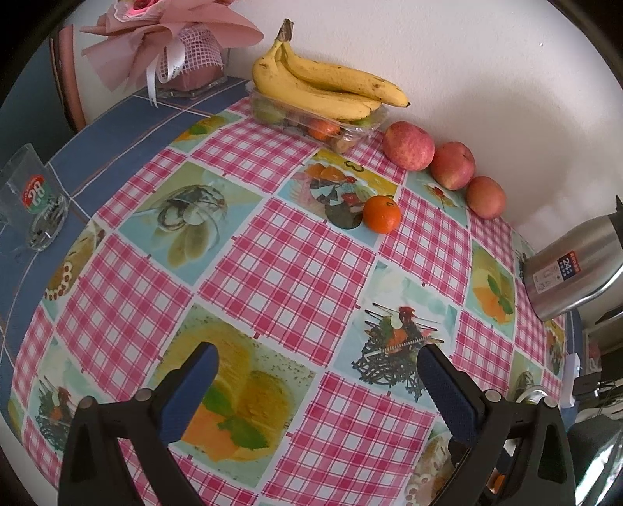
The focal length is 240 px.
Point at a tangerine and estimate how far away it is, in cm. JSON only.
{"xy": [382, 214], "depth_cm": 21.8}
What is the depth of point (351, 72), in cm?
22.4
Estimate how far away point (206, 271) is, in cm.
18.5
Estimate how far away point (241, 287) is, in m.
0.19
